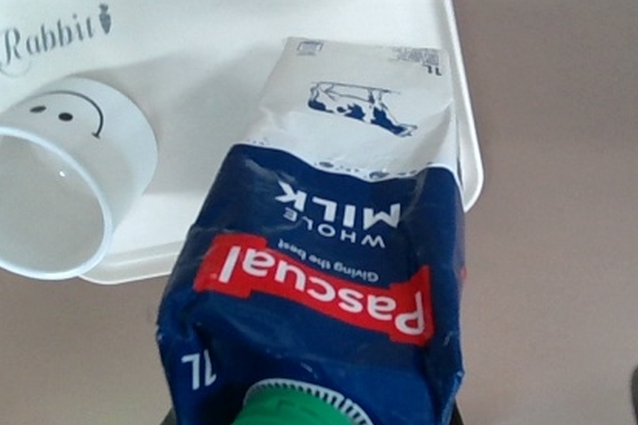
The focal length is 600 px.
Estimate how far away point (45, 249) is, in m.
0.34
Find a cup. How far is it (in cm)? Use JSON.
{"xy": [34, 192], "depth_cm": 35.5}
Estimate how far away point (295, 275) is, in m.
0.13
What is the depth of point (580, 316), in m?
0.43
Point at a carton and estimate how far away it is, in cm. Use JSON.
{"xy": [322, 277], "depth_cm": 13.0}
